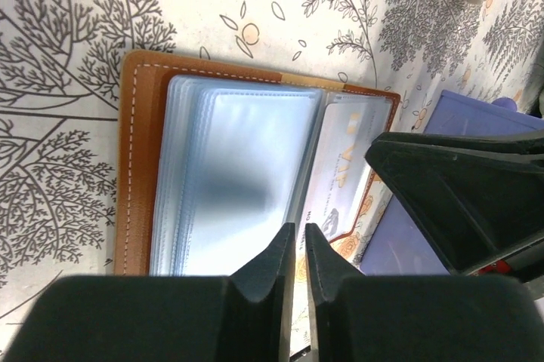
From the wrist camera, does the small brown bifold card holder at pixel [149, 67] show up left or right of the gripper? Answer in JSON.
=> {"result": "left"}
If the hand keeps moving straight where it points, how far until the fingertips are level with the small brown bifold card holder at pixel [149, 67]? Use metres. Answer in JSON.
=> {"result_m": 0.007}
